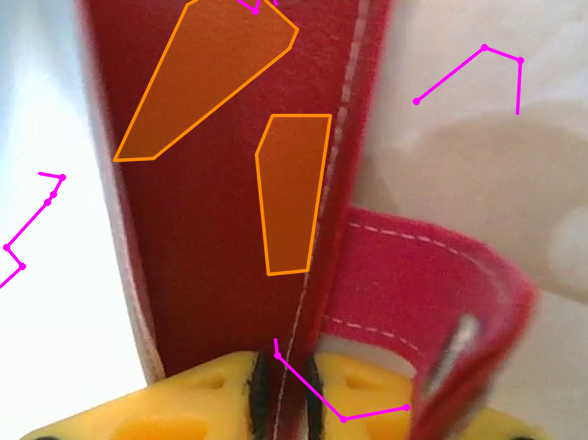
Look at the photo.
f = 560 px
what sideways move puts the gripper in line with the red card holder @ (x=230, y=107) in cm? left by 0.9 centimetres
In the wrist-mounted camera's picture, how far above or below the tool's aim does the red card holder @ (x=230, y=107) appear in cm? up by 4.4 centimetres
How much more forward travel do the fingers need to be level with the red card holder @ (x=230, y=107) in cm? 1.3 centimetres
